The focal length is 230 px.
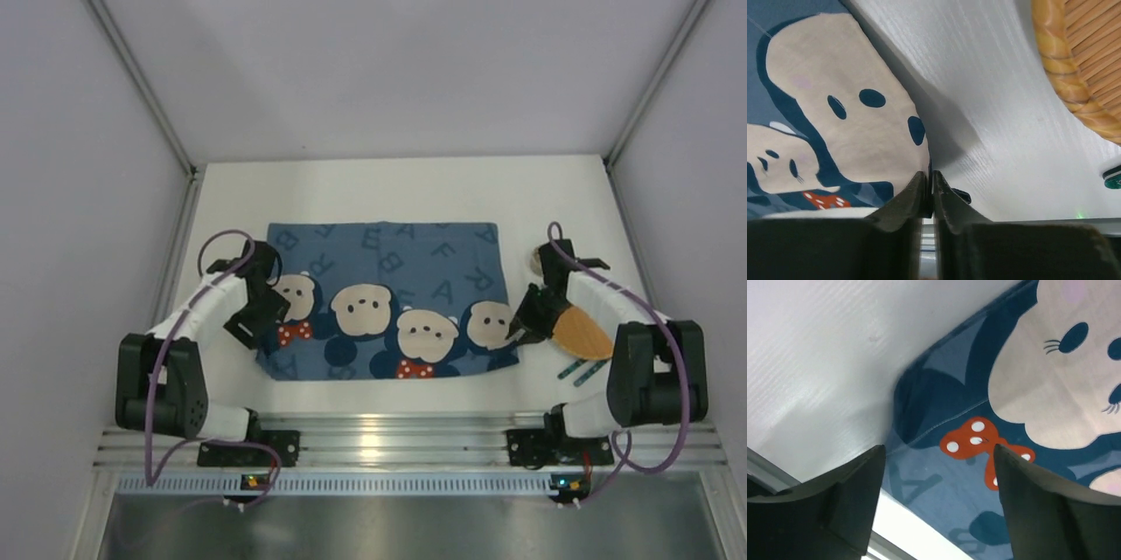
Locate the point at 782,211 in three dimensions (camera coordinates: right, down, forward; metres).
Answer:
(-0.255, 0.118, 0.380)

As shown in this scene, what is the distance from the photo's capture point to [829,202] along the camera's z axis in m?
0.29

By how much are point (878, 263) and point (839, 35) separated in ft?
0.38

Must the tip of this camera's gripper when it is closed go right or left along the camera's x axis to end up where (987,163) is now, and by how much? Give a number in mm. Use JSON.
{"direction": "right", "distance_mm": 44}

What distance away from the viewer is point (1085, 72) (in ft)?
0.28

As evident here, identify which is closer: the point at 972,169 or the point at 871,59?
the point at 871,59

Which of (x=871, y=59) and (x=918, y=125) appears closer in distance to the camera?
(x=871, y=59)

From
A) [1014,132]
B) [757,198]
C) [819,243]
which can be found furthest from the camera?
[757,198]

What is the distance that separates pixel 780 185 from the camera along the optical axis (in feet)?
0.90

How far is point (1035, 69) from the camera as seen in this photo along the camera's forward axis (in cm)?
10.8

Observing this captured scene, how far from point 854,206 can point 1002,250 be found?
271 millimetres

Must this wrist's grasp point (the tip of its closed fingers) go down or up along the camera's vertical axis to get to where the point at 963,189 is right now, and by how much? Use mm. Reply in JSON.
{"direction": "down", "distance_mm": 23}

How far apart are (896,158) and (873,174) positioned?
0.120 ft

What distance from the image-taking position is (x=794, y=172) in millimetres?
243

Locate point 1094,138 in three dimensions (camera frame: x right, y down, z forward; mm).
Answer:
(94, -2, 132)

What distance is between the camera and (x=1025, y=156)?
0.16 m

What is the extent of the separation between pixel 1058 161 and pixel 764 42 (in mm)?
194

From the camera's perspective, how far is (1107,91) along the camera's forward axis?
8.8 cm

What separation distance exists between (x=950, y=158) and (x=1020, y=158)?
1.98 inches

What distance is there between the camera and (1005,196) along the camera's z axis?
0.20 m

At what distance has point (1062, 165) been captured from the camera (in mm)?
156

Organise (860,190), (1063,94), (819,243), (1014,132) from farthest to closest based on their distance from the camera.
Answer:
1. (860,190)
2. (1014,132)
3. (1063,94)
4. (819,243)

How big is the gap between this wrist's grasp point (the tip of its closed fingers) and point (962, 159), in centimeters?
3.6

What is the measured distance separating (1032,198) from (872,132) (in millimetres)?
145

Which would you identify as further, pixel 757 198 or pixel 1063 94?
pixel 757 198

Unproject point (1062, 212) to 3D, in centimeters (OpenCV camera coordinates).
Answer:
(11.7, 6.4, 20.6)

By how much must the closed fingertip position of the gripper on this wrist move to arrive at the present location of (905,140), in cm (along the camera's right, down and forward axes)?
(-1.6, -2.1, 0.9)
